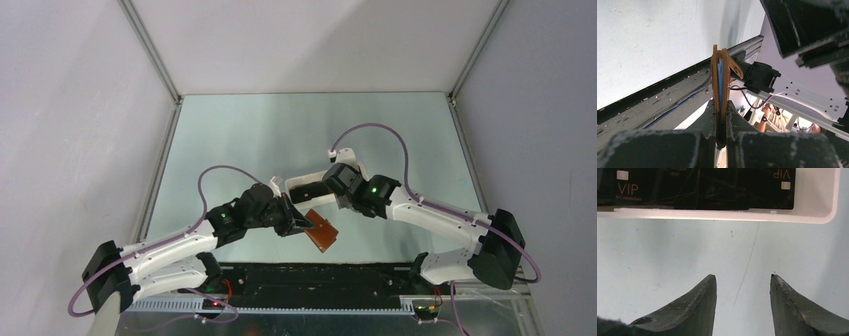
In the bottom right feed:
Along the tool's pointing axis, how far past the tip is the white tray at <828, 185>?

Still 4.4 inches.

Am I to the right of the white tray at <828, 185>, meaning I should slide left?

No.

